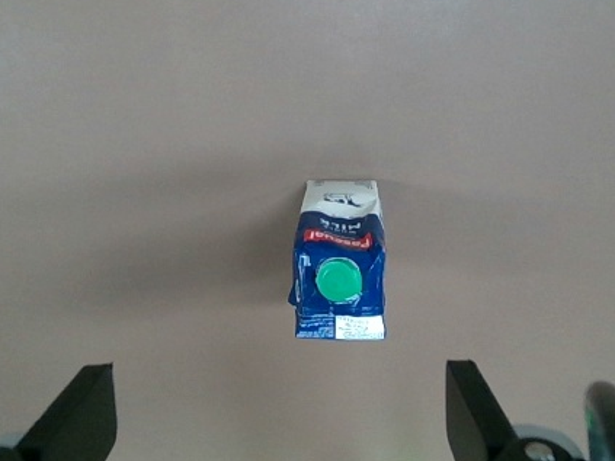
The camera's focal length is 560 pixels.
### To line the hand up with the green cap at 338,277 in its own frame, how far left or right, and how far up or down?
right 0.028 m and down 0.052 m

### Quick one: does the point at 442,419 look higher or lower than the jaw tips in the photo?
lower

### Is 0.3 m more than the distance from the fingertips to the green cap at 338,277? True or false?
true

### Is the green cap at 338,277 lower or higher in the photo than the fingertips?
higher

